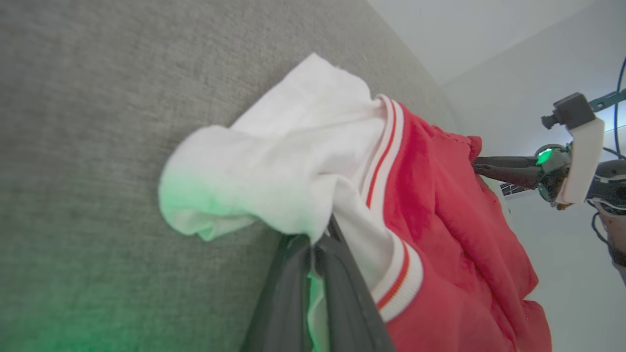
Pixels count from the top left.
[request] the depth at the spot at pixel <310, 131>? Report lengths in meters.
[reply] Approximately 0.102 m.
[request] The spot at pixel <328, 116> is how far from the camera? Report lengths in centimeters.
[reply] Approximately 11.3 cm.
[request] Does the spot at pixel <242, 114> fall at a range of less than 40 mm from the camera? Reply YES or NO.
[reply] NO.
